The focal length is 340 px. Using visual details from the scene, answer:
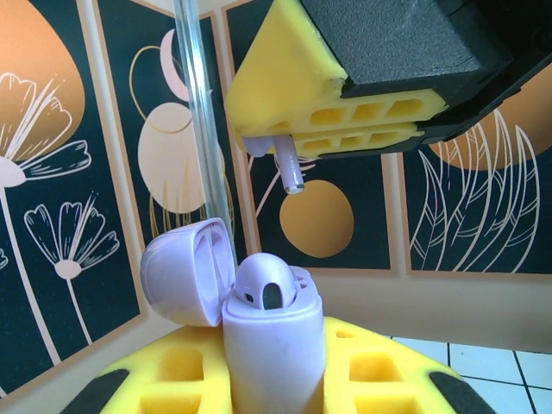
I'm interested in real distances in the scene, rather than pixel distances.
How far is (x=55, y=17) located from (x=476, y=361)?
2.912ft

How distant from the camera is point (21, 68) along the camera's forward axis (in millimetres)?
492

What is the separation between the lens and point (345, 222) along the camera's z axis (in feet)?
2.457

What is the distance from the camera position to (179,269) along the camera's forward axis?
6.7 cm

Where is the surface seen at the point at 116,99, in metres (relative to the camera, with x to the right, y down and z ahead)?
(-0.296, -0.205, 0.637)

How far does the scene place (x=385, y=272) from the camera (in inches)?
28.76

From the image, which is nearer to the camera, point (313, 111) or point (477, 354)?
point (313, 111)

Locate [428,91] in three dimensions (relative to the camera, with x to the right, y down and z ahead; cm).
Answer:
(4.1, -3.1, 9.1)

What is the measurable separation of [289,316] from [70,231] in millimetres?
588

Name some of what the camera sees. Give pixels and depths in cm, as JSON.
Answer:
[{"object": "lilac earbud", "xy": [266, 286], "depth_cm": 6.3}, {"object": "open lilac charging case", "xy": [272, 345], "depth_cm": 5.9}]

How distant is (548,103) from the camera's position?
55.8cm

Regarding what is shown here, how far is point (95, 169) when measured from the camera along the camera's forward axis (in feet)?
1.936

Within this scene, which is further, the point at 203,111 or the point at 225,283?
the point at 203,111

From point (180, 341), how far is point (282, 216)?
2.430 ft

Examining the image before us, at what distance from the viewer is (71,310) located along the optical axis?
539mm

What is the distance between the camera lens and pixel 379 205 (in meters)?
0.710

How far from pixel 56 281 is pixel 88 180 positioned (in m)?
0.171

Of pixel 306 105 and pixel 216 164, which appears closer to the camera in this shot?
pixel 306 105
